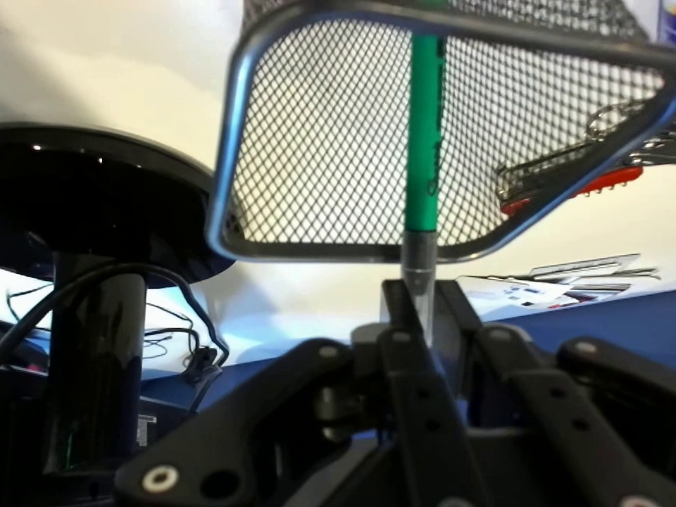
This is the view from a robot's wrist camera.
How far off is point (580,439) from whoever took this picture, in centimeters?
8.5
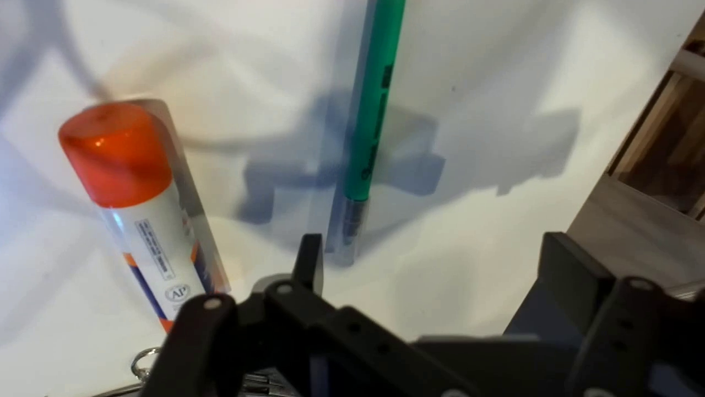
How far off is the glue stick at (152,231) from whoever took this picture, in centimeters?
14.1
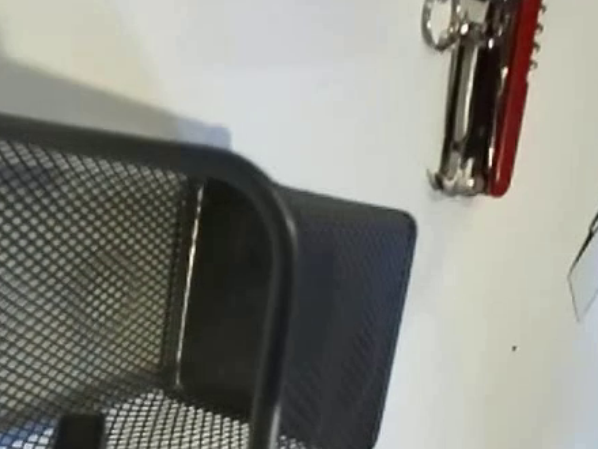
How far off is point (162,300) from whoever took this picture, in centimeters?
29.2
